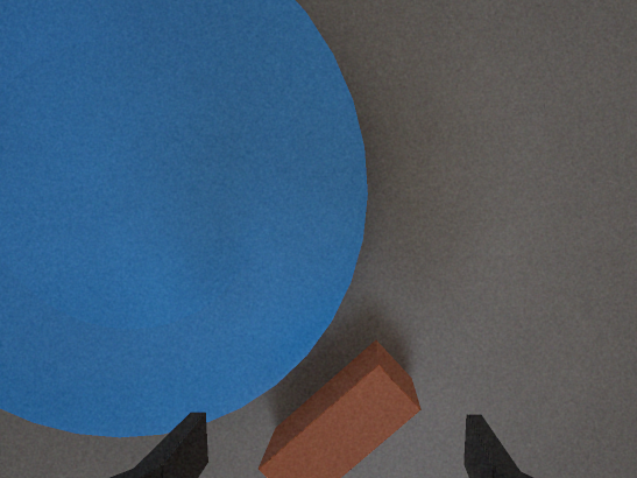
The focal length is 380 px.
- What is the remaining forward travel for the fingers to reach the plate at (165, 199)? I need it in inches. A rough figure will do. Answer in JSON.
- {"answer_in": 2}
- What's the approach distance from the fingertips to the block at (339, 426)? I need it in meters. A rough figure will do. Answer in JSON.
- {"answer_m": 0.03}
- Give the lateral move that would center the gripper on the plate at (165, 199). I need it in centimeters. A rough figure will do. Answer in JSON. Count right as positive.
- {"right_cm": -8}
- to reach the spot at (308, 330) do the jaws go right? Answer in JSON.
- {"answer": false}
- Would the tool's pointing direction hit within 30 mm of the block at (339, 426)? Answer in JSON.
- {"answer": true}
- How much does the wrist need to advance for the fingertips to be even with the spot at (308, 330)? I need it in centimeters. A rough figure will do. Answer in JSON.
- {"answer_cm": 5}
